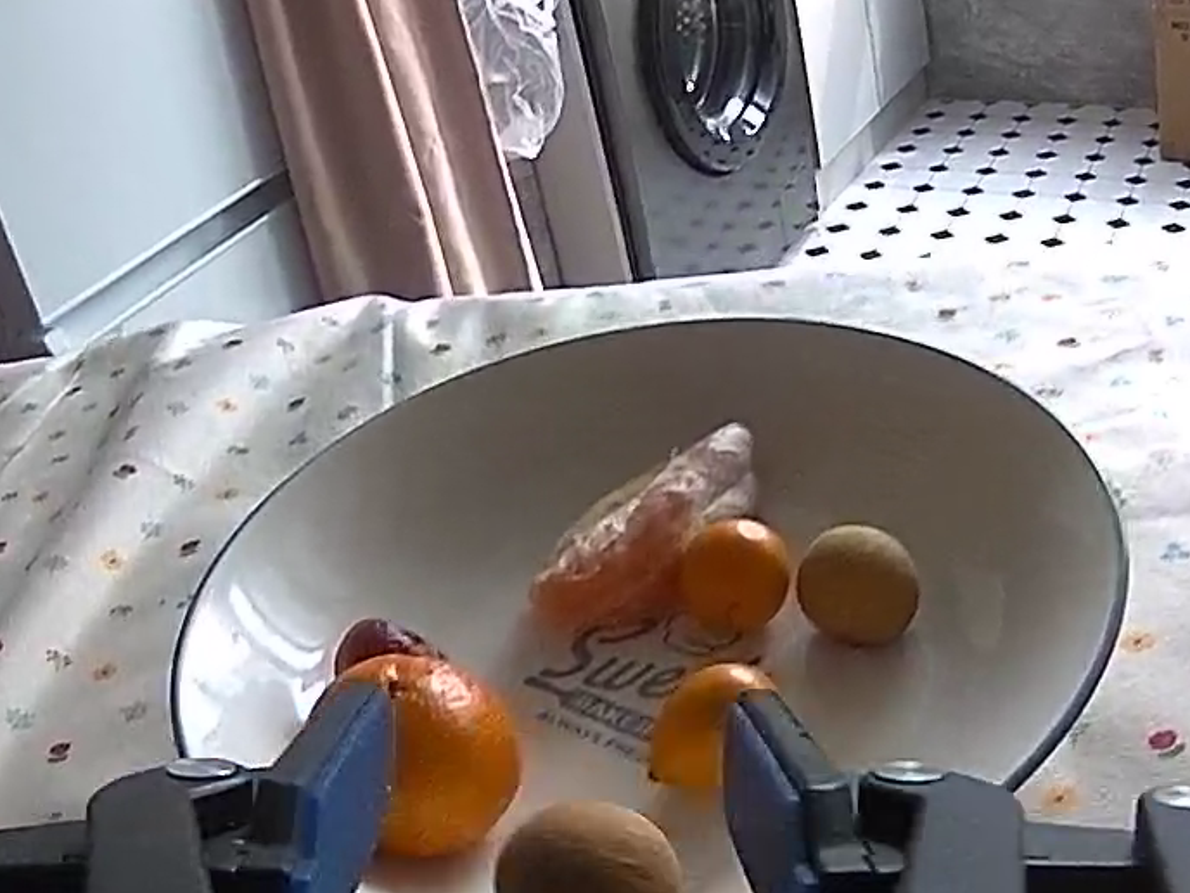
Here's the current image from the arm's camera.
Query: gripper aperture needed for the small brown fruit near (857, 587)?
Result: about 2.7 centimeters
Query: From where this photo was taken, how far away is the bowl near (443, 501)?
Result: about 33.8 centimeters
Query: The bowl near (443, 501) to the small orange near (452, 734), how far?
Result: about 10.6 centimeters
